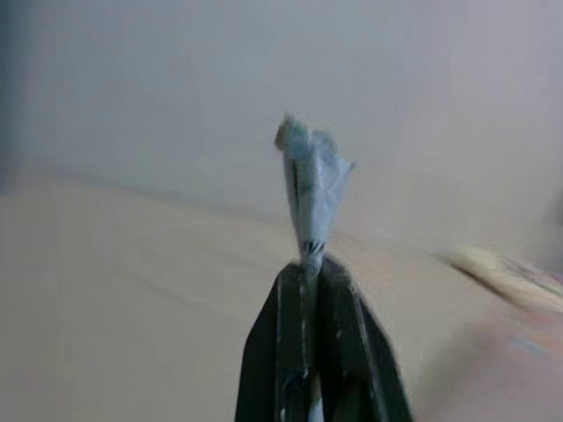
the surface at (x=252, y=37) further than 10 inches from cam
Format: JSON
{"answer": true}
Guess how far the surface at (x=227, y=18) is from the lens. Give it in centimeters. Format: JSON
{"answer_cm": 76.0}
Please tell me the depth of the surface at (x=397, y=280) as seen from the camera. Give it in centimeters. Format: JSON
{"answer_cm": 87.9}
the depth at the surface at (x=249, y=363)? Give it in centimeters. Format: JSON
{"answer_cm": 7.0}
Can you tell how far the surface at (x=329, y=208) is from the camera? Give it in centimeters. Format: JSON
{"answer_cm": 10.8}
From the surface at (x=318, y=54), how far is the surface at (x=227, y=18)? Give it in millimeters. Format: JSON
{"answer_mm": 212}
